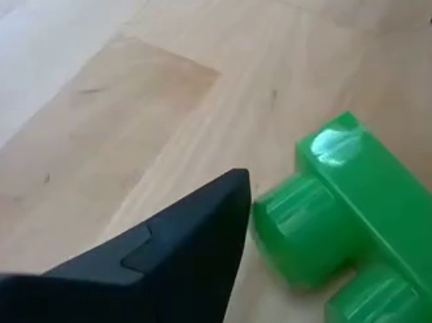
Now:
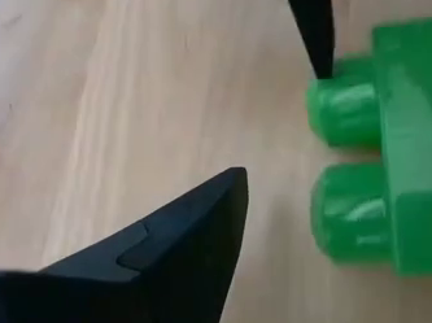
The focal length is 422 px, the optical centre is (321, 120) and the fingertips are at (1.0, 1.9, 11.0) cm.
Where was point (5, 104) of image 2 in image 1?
[42, 173]
